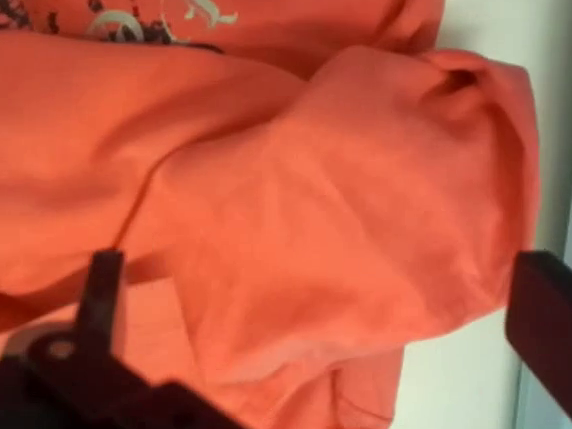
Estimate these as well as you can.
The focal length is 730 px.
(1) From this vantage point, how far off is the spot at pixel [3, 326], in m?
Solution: 0.249 m.
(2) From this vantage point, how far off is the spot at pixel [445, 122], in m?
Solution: 0.268 m.
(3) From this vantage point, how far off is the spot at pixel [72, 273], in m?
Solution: 0.259 m.
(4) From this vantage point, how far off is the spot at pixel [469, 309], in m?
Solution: 0.282 m.
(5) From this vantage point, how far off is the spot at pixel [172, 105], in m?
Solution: 0.245 m.
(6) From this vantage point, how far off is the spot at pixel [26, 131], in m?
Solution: 0.227 m.
